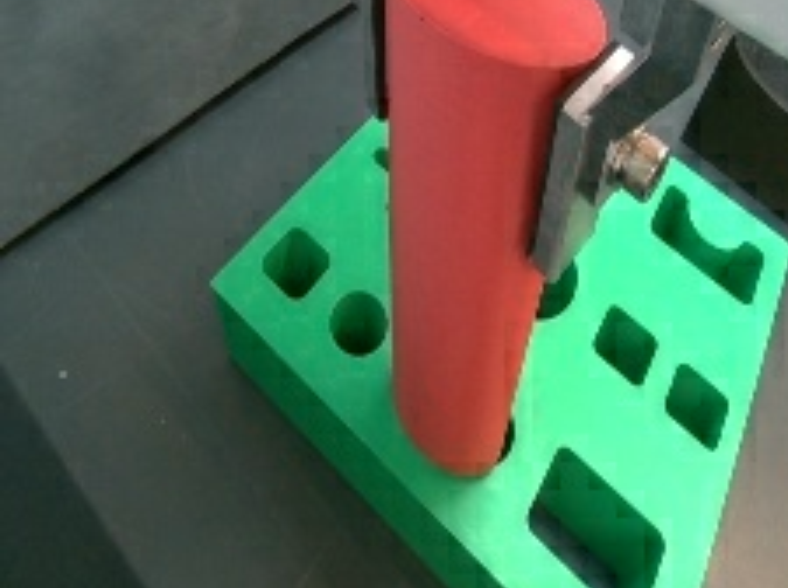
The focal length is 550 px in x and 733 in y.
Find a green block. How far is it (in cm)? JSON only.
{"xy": [586, 551], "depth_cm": 27.1}
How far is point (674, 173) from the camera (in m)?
0.336
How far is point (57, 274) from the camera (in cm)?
30.0
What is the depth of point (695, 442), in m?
0.252
